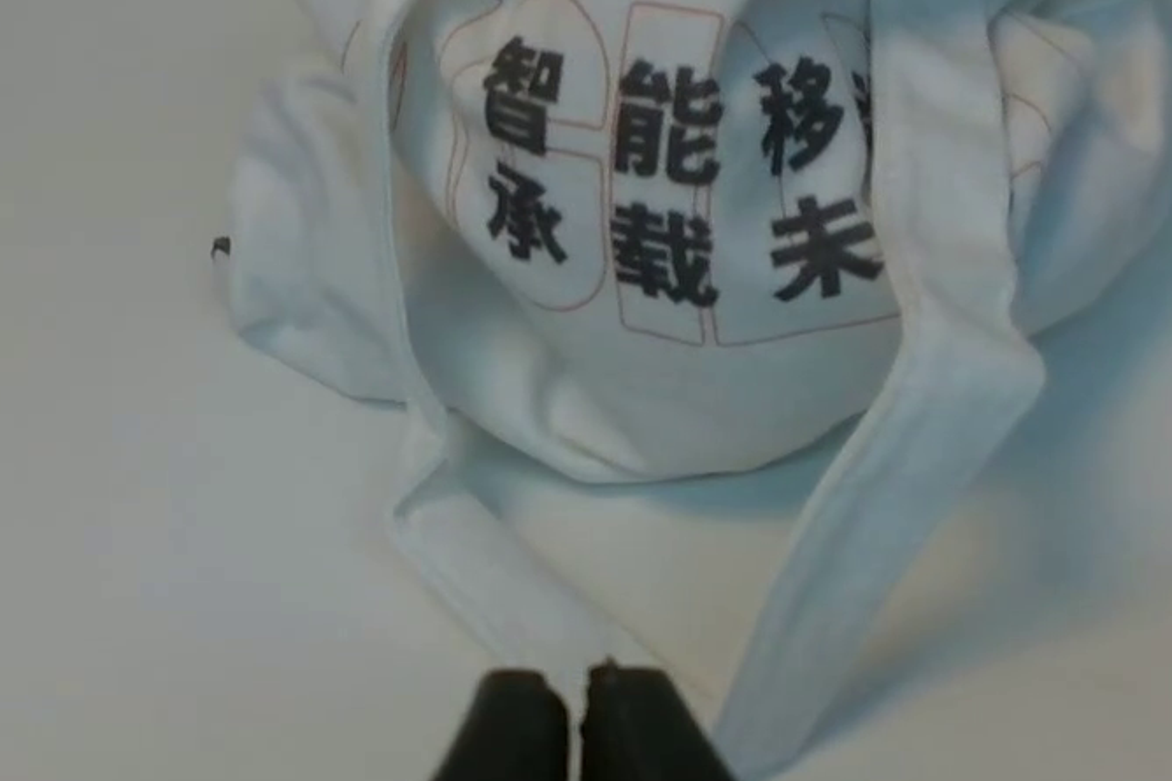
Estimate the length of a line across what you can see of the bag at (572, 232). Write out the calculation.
Physical span ~ 18.8 cm
Opposite edges: (233, 209), (1118, 270)
Apparent span = sqrt((1118 - 233)**2 + (270 - 209)**2) = 887 px
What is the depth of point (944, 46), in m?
0.293
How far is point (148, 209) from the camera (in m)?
0.439
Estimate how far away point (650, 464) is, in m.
0.324
